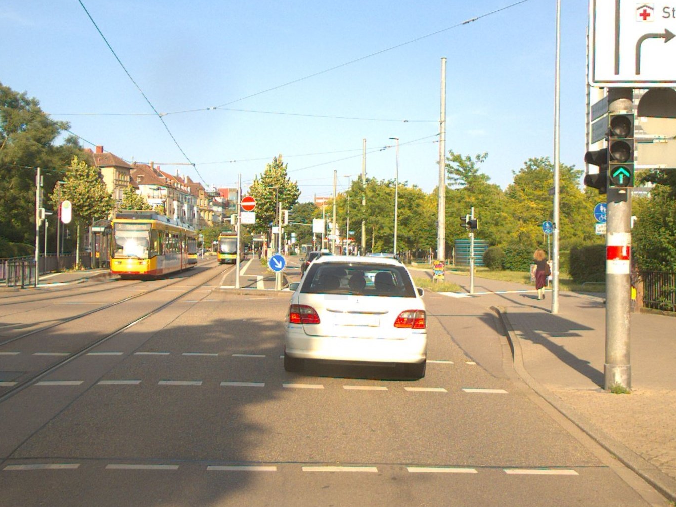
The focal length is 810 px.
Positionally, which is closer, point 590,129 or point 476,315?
point 590,129

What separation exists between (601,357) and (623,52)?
457 centimetres

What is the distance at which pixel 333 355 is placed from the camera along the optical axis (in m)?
9.03

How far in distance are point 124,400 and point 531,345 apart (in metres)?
7.68

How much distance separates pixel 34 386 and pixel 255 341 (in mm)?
5492

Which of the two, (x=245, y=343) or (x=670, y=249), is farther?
(x=670, y=249)

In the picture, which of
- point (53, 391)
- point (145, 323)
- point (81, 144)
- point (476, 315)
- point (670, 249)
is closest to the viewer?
point (53, 391)

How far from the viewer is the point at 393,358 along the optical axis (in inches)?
355

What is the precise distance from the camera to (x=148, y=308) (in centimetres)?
2108

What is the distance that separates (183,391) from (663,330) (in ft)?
34.7

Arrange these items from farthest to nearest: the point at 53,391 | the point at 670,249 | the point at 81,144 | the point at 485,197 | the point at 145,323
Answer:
the point at 81,144, the point at 485,197, the point at 670,249, the point at 145,323, the point at 53,391

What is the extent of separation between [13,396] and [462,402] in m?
4.64

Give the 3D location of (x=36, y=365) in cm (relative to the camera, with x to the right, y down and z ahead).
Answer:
(-392, 138, 1046)

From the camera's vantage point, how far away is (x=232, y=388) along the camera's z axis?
8.85 metres

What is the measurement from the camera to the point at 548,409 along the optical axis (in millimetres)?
8279

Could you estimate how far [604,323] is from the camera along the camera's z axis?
57.0ft

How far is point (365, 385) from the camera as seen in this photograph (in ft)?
31.0

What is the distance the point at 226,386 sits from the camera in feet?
29.5

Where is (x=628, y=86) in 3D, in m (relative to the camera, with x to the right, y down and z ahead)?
(3.32, -1.83, 9.35)

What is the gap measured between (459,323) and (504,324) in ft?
3.49

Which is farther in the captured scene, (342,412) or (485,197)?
(485,197)

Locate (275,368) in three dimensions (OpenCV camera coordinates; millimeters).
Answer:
(-803, 1412, 10436)

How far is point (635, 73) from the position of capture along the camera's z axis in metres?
9.26
